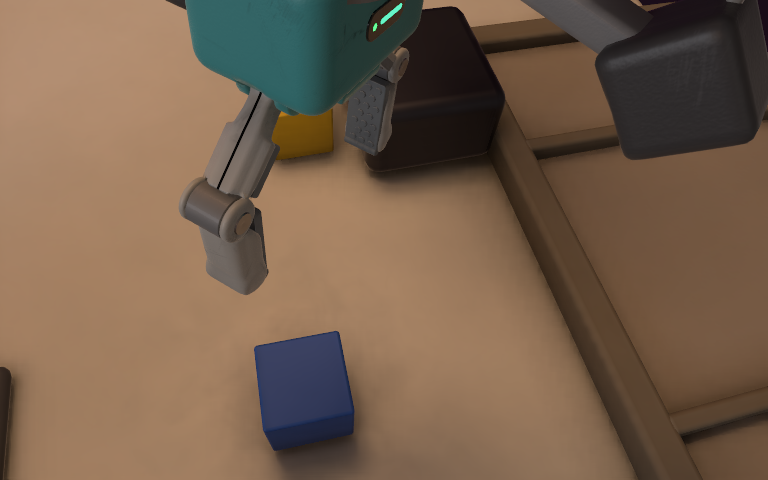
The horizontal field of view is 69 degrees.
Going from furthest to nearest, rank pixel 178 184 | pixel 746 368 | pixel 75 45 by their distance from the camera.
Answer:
pixel 75 45, pixel 178 184, pixel 746 368

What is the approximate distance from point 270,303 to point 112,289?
0.362 ft

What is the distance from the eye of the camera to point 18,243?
404 millimetres

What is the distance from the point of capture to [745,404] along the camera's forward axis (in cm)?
34.0

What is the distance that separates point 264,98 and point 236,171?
2.0 cm

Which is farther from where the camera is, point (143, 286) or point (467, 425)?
point (143, 286)

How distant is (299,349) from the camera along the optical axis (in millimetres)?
322

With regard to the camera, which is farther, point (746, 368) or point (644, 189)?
point (644, 189)

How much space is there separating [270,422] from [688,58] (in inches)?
10.48

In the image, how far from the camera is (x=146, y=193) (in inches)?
17.09

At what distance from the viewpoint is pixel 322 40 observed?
0.394 feet

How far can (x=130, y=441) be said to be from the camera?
337 millimetres

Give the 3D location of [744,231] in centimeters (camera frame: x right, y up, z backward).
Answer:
(27.7, 0.7, -42.9)

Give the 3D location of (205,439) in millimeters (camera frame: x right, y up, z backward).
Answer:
(-109, -122, -340)

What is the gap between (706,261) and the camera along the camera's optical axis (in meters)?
0.412

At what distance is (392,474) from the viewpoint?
0.336m

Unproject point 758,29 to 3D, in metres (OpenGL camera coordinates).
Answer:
(0.069, 0.039, -0.102)

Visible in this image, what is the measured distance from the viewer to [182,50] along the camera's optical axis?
522mm

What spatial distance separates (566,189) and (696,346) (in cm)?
14.5

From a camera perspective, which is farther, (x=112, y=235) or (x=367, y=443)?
(x=112, y=235)

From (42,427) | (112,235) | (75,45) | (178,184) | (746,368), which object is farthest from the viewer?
(75,45)

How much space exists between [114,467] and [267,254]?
16.5 centimetres

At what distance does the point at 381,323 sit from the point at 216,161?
0.839 ft
